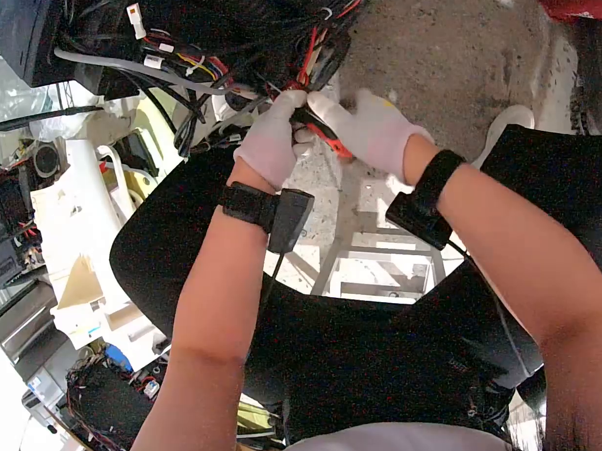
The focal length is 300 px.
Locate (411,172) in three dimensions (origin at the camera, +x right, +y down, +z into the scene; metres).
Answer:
(0.094, -0.046, 0.244)

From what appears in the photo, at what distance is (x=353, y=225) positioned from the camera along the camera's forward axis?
0.775 meters

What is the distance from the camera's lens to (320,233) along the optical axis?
0.822 meters

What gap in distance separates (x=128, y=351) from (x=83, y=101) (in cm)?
80.8

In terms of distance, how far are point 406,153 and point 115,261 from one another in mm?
363

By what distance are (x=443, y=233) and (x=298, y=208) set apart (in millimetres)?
152

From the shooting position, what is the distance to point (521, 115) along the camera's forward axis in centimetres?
50.9

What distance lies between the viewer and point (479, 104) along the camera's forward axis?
0.558m

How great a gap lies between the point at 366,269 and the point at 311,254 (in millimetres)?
160

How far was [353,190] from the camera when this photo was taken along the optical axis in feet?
2.427

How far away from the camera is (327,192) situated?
759mm

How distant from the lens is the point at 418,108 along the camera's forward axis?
62.2cm

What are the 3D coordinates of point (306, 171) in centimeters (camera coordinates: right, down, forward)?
(1.2, -13.6, 75.7)

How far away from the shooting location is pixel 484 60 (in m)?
0.513

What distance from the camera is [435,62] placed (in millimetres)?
559

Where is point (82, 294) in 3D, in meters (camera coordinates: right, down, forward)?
(-0.838, 0.260, 0.919)
